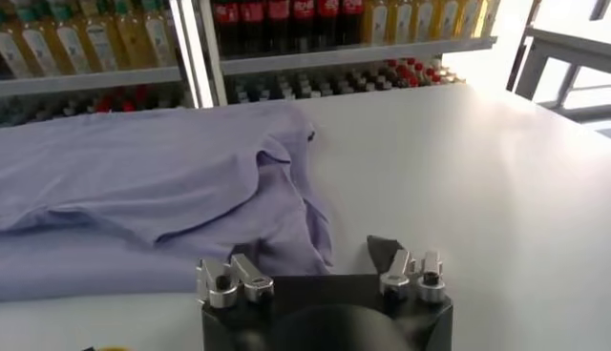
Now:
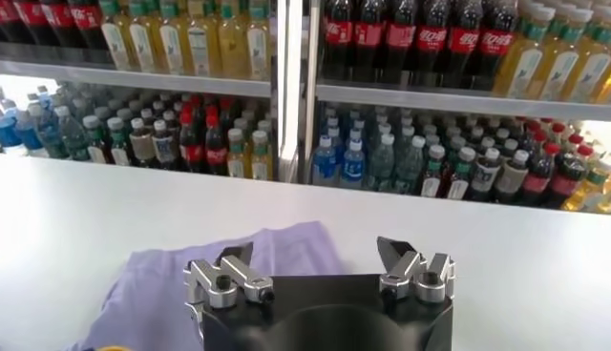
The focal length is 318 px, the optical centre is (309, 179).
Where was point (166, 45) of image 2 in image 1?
[67, 46]
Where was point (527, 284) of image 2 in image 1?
[355, 123]
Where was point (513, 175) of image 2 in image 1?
hidden
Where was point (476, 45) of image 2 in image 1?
[339, 8]
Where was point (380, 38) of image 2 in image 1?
[263, 13]
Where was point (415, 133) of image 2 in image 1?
[312, 89]
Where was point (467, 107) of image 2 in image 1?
[344, 59]
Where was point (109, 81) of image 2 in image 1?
[13, 91]
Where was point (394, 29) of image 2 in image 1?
[272, 3]
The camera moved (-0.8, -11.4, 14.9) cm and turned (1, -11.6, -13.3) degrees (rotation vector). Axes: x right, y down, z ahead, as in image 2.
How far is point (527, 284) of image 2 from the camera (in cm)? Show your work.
Same point in image 1: (355, 123)
Lens distortion: small
With the camera's turn undone = (355, 123) rotated by (-1, 11.6, 13.3) degrees = (435, 146)
Parallax in y = 146 - 284 = -138 px
Pixels from centre = 146 - 179 = -33 px
Depth = (focal length · move down - pixels from centre · move ahead) / parallax = (318 · (-11.4) - (-33) · 14.9) / (-138) = (-3625.2 - (-491.7)) / (-138) = -3133.5 / (-138) = 22.7 cm
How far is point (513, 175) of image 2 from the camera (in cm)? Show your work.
Same point in image 1: hidden, so can't triangulate
Estimated depth ≈ 83.1 cm
